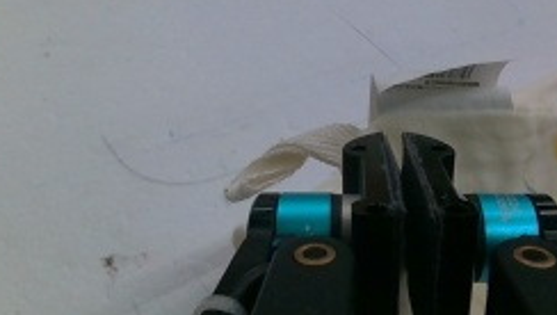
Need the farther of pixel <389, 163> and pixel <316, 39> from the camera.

Pixel <316, 39>.

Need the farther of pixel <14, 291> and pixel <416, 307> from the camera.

Pixel <14, 291>.

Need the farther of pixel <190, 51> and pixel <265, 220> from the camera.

Pixel <190, 51>.

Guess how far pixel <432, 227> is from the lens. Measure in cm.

I'd say 7.5 cm.

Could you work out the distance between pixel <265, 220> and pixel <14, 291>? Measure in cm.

The distance is about 10.3 cm.

